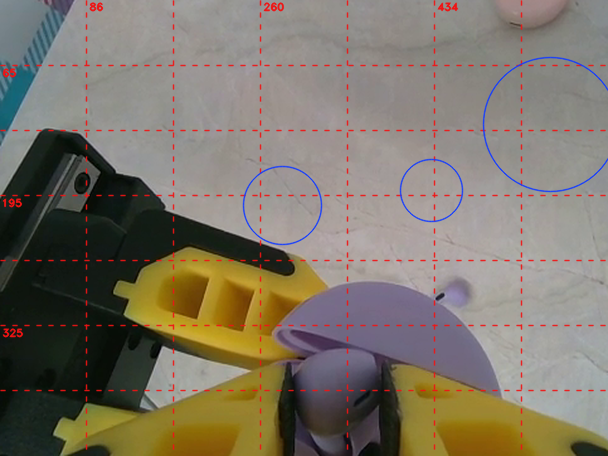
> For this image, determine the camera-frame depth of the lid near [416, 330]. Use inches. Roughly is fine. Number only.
4
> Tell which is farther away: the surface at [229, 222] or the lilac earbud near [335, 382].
surface at [229, 222]
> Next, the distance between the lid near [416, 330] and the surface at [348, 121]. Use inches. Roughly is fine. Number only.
12
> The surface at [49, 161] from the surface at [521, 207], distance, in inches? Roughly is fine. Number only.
11
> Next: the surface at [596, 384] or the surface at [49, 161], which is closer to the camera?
surface at [49, 161]
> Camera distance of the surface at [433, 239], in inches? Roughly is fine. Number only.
14
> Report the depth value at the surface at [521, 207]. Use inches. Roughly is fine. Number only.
13
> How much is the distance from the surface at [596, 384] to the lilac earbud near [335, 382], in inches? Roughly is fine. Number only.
11
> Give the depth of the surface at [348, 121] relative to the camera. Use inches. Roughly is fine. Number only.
16
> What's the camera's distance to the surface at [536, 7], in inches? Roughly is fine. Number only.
13
